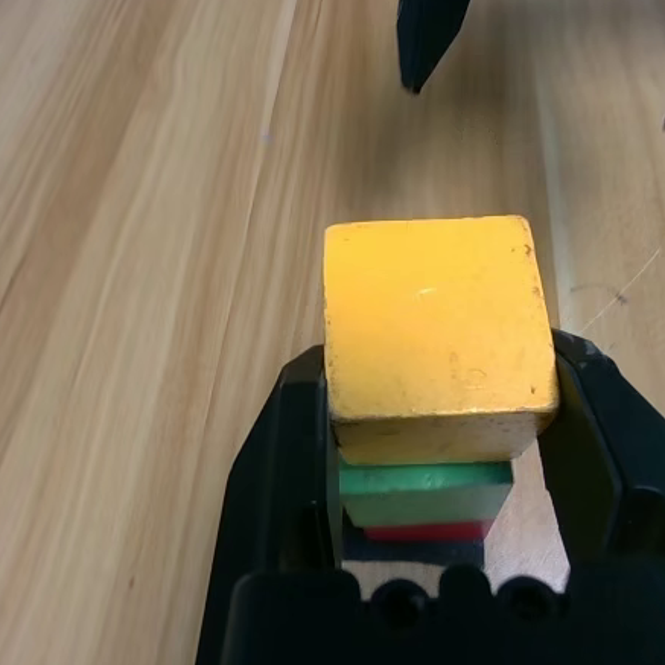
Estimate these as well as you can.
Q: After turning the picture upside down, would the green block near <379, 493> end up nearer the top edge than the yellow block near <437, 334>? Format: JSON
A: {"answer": "yes"}
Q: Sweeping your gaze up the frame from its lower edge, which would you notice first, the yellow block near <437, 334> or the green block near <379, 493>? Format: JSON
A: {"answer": "the green block"}
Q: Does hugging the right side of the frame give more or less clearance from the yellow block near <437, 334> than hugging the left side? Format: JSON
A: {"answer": "less"}
